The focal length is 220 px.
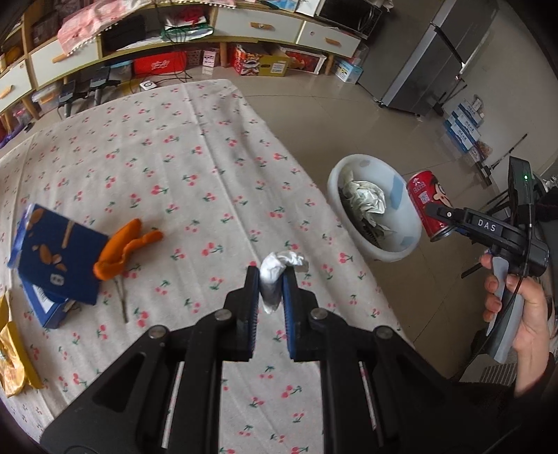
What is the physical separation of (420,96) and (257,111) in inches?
58.06

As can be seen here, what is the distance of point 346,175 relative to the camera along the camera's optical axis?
35.6 cm

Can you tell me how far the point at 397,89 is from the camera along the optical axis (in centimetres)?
108.8

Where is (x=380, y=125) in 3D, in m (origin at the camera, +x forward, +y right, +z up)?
(1.107, 0.681, 0.582)

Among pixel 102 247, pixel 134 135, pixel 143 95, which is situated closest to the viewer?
pixel 102 247

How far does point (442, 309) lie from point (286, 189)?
2.936 feet

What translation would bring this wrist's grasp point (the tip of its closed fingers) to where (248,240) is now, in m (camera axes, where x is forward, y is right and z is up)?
(0.074, -0.020, 0.015)

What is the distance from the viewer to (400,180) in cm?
34.3

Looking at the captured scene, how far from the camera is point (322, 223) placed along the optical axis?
9.59 inches

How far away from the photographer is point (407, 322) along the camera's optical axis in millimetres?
558

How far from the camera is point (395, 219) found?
37.3cm

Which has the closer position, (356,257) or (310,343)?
(310,343)

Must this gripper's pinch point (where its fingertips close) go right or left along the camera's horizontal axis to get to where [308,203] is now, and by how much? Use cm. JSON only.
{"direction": "right", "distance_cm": 4.5}

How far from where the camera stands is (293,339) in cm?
7.0

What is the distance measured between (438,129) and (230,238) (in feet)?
8.74

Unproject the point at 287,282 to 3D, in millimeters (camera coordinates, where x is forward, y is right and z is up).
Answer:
(101, 8, -30)

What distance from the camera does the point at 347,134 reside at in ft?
3.03

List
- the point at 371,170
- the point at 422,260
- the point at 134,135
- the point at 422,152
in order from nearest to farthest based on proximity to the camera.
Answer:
the point at 134,135
the point at 371,170
the point at 422,260
the point at 422,152

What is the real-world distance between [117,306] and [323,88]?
4.602 feet

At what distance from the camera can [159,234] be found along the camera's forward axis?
6.98 inches

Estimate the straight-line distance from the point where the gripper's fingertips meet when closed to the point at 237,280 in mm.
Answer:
64

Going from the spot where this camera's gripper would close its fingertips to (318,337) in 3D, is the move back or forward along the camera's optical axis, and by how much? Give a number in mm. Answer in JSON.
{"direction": "back", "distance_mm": 60}

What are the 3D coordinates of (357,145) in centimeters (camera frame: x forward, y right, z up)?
(90.4, 41.0, 34.6)

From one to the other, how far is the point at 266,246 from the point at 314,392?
15.3 centimetres

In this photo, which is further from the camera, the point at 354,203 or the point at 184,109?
the point at 354,203

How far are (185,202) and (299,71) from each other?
1383 millimetres

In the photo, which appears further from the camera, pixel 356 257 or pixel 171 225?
pixel 356 257
